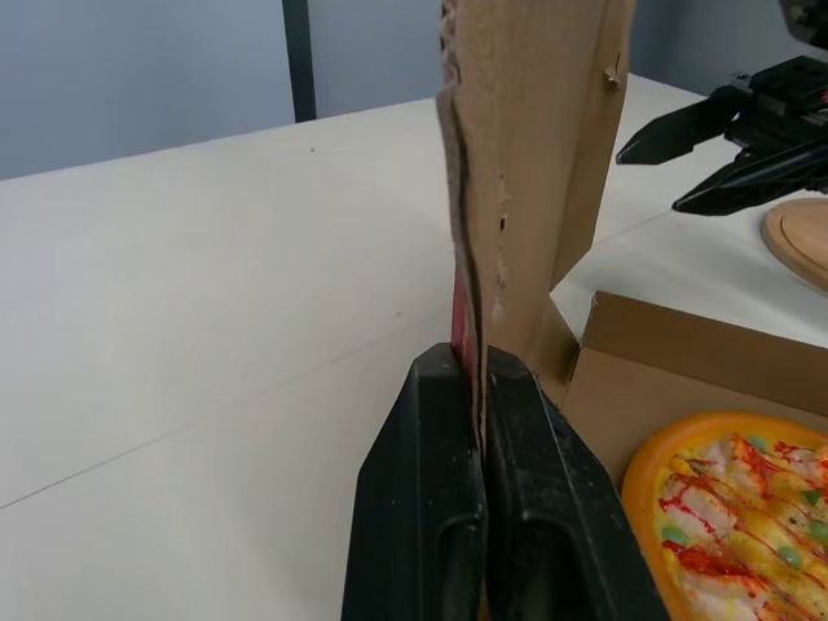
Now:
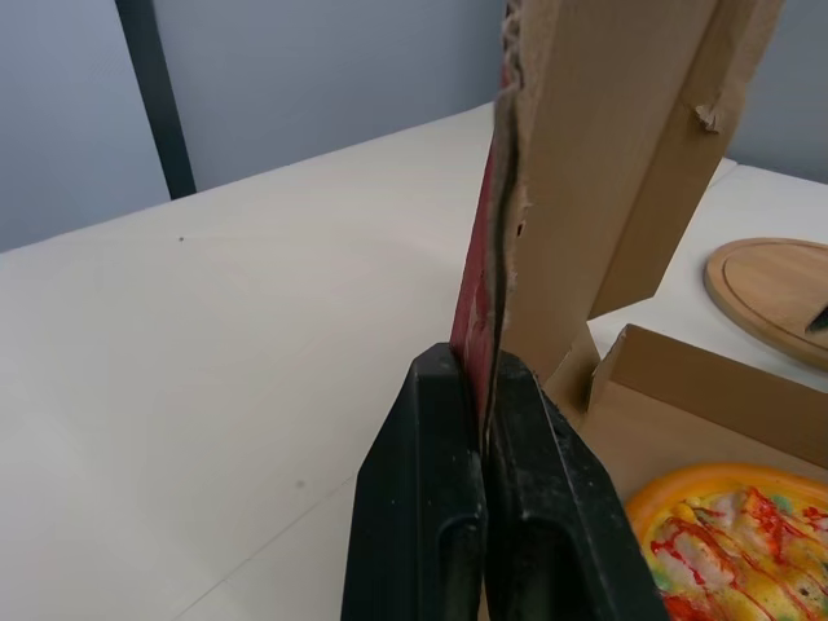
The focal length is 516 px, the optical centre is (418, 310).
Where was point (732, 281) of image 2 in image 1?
[790, 232]
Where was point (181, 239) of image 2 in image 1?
[310, 148]
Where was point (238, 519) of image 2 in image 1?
[348, 330]
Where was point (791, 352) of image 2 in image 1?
[826, 288]
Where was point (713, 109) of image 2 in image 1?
moved
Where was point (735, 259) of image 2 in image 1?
[799, 213]
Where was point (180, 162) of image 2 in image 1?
[306, 91]
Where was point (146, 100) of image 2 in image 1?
[287, 33]
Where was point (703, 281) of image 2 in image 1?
[762, 228]
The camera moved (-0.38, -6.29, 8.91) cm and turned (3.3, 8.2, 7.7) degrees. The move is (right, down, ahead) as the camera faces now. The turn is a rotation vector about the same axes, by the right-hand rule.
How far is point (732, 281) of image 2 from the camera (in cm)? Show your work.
Same point in image 1: (790, 232)
Lens distortion: small
Without the rotation = (790, 232) rotated by (-3.3, -8.2, -7.7) degrees = (675, 227)
Shift in x = 675 - 732 = -57 px
Pixels from centre = 675 - 418 = 257 px
Depth = (focal length * move right - pixels from centre * move ahead) / shift = (516 * (-0.38) - 257 * 8.91) / (-57) = (-196.08 - 2289.87) / (-57) = -2485.95 / (-57) = 43.6 cm
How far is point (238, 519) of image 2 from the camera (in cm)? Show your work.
Same point in image 1: (348, 330)
Lens distortion: small
Without the rotation = (348, 330) rotated by (-3.3, -8.2, -7.7) degrees = (276, 375)
Shift in y = 375 - 519 = -144 px
Pixels from centre = 375 - 310 = 65 px
Depth = (focal length * move down - pixels from centre * move ahead) / shift = (516 * (-6.29) - 65 * 8.91) / (-144) = (-3245.64 - 579.15) / (-144) = -3824.79 / (-144) = 26.6 cm
